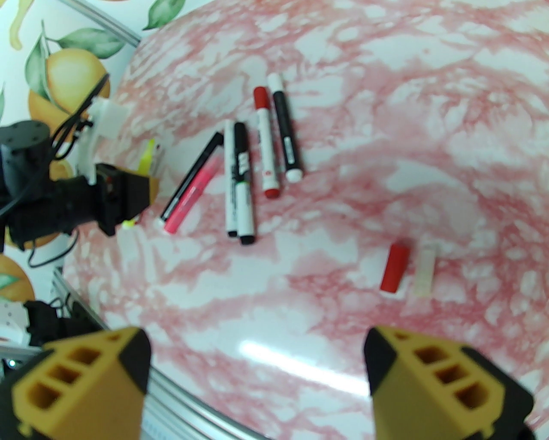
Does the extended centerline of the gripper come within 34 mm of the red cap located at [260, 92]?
No.
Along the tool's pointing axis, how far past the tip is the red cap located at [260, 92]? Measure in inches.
12
